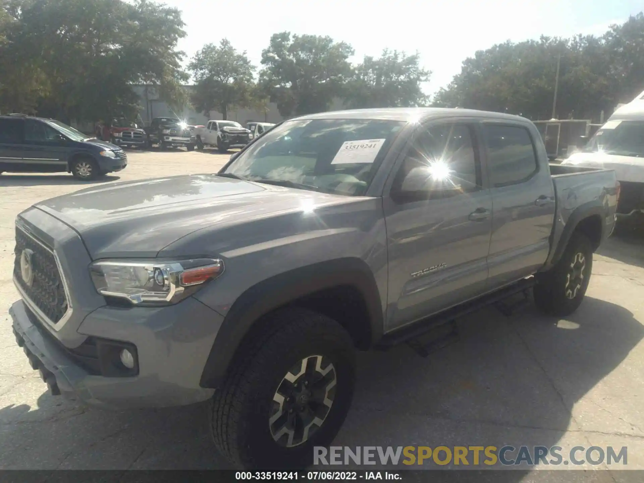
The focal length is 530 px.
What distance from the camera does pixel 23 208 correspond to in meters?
9.55

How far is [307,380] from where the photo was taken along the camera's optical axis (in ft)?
8.74

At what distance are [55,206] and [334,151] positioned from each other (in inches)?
66.3

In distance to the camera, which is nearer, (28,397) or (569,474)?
(569,474)

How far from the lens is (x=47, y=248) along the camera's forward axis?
2.54 metres

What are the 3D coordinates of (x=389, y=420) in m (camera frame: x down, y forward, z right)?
(1.10, 3.26, 0.41)

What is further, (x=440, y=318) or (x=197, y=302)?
(x=440, y=318)

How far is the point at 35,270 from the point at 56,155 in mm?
12917

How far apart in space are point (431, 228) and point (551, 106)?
50488 mm

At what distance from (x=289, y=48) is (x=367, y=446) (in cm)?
5475

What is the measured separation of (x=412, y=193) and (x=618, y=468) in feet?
6.15

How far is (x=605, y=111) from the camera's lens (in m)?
47.3

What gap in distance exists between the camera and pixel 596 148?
953 centimetres

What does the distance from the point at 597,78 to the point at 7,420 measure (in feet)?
170

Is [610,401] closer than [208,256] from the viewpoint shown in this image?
No

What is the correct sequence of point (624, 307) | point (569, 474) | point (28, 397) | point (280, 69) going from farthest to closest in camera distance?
point (280, 69), point (624, 307), point (28, 397), point (569, 474)

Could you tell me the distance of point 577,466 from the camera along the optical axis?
288cm

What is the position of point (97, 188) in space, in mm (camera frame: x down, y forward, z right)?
(-355, 3506, -1490)

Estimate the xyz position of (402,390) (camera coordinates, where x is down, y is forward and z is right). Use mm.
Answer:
(1020, 3617, 552)

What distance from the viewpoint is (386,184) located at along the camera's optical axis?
3.04 metres

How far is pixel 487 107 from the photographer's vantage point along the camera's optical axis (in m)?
53.2

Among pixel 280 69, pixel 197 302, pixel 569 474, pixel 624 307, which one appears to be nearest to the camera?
pixel 197 302

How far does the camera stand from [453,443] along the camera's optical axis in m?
3.03
